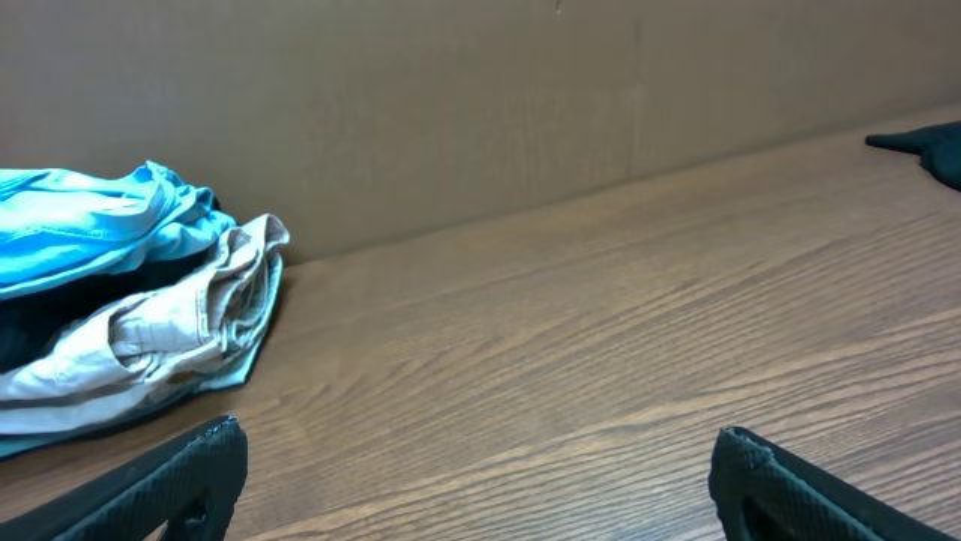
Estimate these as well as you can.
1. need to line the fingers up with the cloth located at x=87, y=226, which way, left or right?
Left.
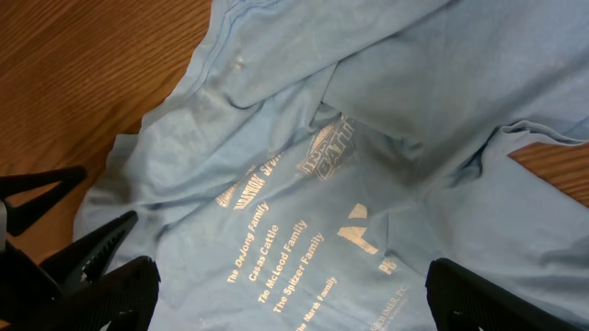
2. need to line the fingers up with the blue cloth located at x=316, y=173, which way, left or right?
Right.
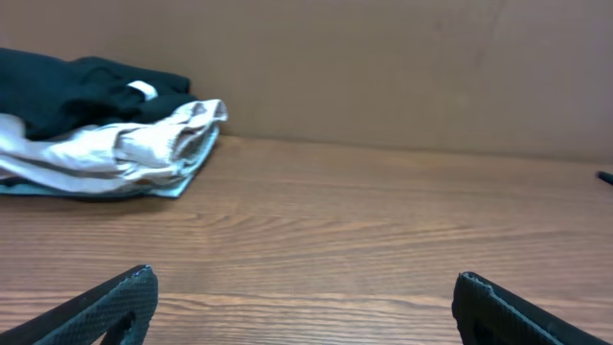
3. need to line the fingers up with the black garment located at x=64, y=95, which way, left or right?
Left.
